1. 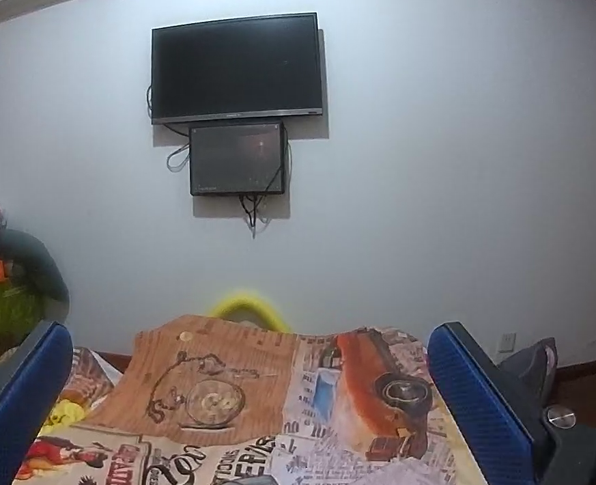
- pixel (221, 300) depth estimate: 181 cm
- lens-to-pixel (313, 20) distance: 155 cm
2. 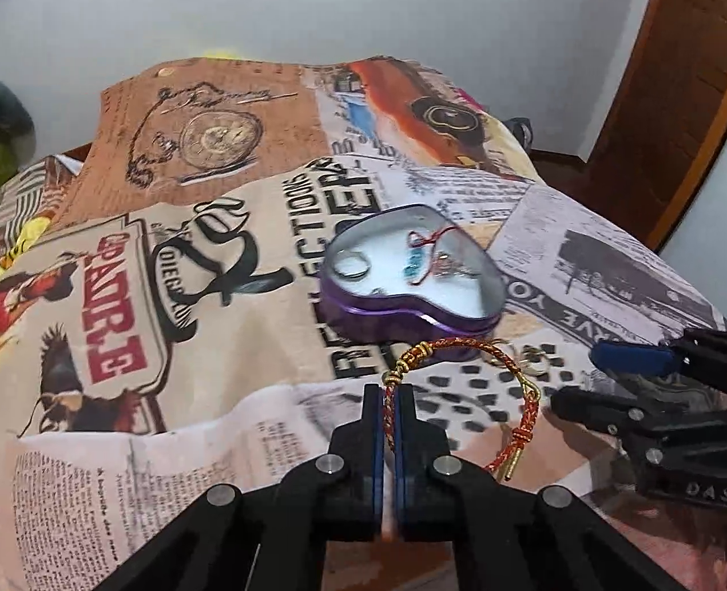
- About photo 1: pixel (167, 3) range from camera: 164 cm
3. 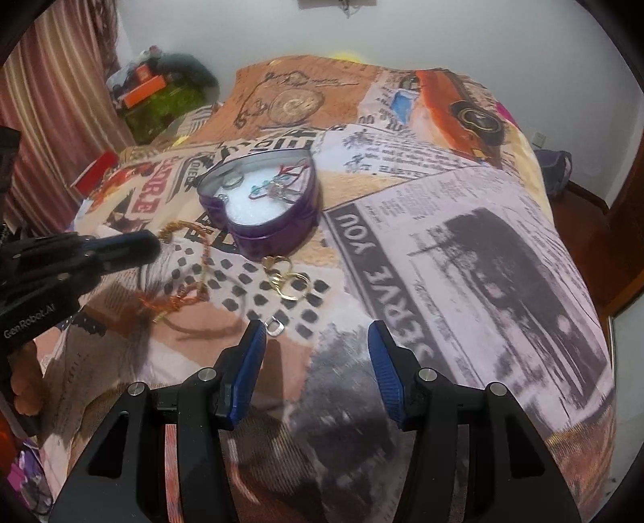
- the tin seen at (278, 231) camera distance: 16 cm
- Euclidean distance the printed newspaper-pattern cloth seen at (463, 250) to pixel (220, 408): 17 cm
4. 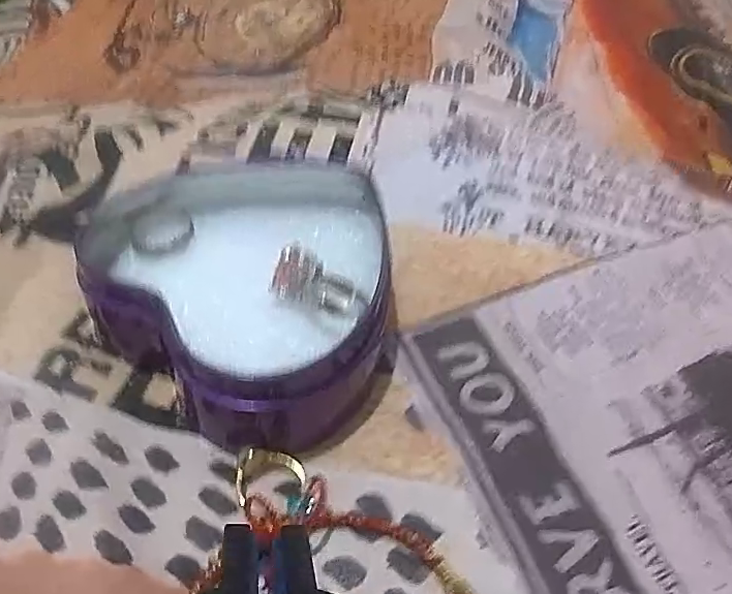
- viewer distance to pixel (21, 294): 21 cm
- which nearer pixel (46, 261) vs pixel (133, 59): Pixel (46, 261)
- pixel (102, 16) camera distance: 56 cm
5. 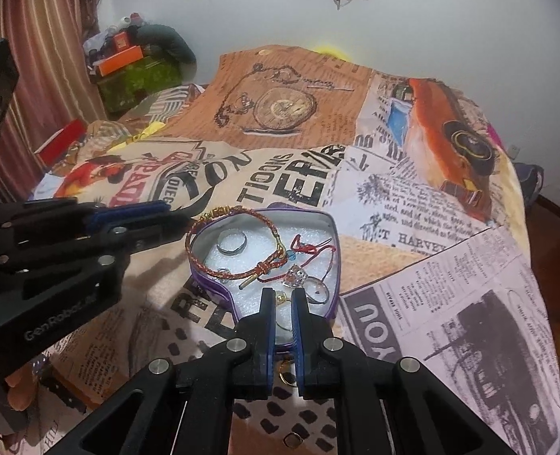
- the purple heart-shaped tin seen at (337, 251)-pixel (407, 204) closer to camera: The purple heart-shaped tin seen at (337, 251)
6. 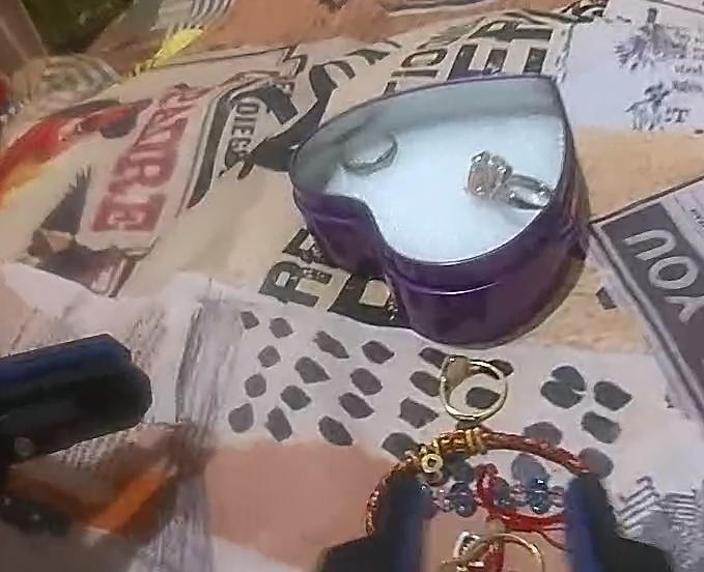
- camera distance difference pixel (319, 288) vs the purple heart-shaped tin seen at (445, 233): 3 cm
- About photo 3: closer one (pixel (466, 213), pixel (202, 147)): Pixel (466, 213)
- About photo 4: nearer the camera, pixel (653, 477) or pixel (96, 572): Pixel (96, 572)
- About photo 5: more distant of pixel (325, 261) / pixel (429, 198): Pixel (429, 198)
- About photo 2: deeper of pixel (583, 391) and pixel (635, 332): Pixel (635, 332)
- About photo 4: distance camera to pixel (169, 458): 17 cm
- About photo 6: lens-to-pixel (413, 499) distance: 11 cm
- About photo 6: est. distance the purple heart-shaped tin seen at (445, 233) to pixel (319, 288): 5 cm
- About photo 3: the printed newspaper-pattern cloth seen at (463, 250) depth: 15 cm
